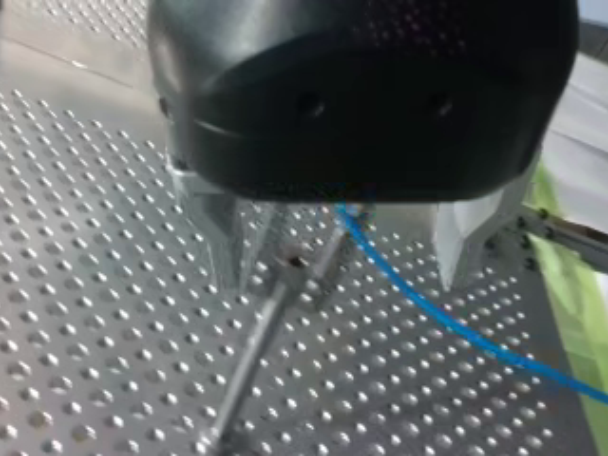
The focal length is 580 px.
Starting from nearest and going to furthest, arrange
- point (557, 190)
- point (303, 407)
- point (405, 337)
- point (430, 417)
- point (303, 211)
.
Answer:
point (303, 407) < point (430, 417) < point (405, 337) < point (303, 211) < point (557, 190)

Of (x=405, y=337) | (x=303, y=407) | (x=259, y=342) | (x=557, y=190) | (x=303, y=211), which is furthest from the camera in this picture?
(x=557, y=190)

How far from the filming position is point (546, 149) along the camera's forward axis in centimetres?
67.7

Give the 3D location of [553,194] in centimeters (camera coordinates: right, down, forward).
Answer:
(25.5, -3.4, 59.5)

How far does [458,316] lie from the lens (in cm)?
40.3

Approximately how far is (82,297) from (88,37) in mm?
301

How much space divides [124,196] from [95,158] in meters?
0.041

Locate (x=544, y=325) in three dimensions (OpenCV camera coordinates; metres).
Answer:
(0.178, 0.073, 0.429)

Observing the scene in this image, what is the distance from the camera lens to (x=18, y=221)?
0.336 m

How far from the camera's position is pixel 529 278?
46.8 centimetres

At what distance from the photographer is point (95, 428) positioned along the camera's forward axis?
26.1 centimetres

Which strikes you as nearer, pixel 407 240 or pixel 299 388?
pixel 299 388

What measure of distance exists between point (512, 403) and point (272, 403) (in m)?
0.158

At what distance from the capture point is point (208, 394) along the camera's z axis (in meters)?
0.293

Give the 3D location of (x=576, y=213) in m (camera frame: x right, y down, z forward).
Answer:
(0.272, -0.014, 0.582)

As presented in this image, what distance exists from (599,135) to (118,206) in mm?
682

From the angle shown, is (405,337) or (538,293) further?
(538,293)

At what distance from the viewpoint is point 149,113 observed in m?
0.464

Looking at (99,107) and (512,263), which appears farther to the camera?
(512,263)

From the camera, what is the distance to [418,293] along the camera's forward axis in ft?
1.333

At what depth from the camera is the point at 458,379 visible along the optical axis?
35.8 centimetres

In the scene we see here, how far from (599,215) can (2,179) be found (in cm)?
54.3

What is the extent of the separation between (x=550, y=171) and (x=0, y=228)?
0.537 m
